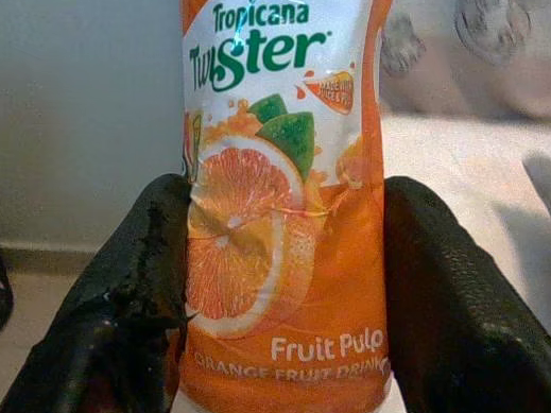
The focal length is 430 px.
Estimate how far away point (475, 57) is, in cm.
49.0
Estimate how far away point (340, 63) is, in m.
0.080
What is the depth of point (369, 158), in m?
0.082
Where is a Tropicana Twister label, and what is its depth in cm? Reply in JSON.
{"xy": [283, 166], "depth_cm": 7.8}
